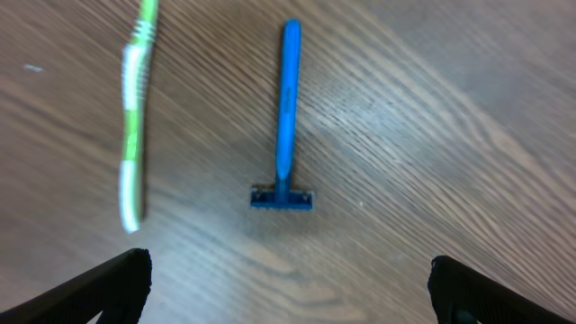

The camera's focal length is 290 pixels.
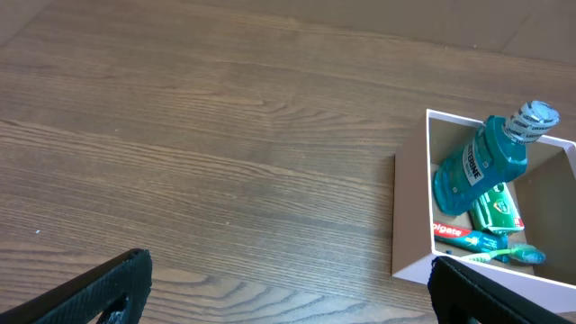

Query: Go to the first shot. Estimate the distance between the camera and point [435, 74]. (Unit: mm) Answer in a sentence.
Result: Point [435, 74] sits about 179 mm away.
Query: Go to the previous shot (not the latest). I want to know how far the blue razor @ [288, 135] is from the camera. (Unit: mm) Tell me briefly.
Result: Looks like 171 mm.
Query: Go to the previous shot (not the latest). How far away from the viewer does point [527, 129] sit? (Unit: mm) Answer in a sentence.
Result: It's roughly 187 mm from the lens.
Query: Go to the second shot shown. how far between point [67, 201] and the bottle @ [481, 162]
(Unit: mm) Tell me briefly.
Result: About 499 mm, straight-line.
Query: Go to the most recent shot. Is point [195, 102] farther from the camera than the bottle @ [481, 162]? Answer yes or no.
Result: Yes
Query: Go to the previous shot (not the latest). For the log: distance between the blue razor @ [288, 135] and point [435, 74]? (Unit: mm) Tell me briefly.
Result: Looks like 99 mm.
